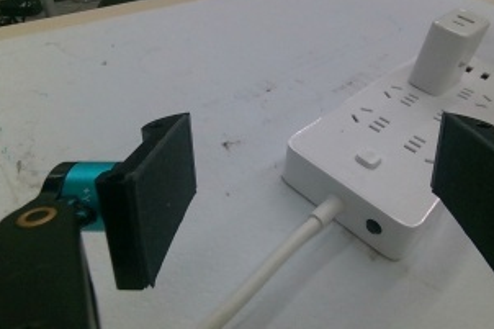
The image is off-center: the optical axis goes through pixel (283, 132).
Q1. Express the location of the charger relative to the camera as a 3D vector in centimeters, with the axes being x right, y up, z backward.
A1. [11.3, 5.6, -24.3]

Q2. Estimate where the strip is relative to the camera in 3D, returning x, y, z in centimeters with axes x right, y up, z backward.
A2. [6.6, -1.1, -21.0]

